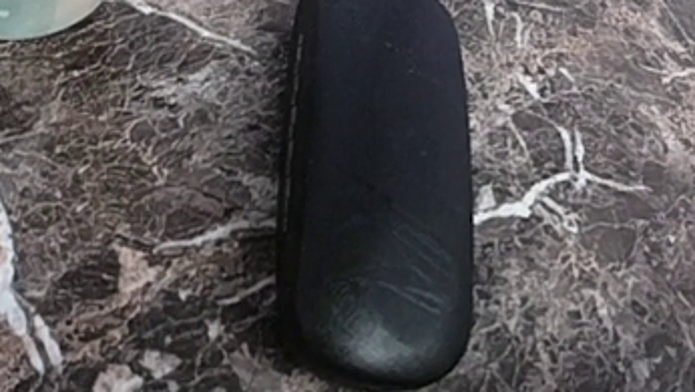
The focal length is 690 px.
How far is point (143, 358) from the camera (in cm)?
18.6
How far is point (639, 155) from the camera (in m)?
0.328
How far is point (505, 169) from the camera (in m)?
0.279
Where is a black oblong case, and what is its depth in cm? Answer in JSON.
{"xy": [374, 198], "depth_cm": 19.7}
